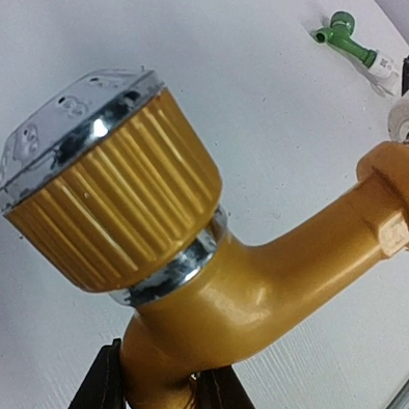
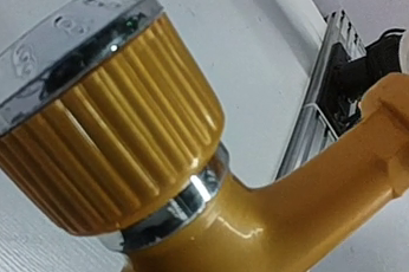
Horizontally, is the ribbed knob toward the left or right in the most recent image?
left

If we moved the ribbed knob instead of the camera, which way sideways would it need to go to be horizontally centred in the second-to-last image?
right

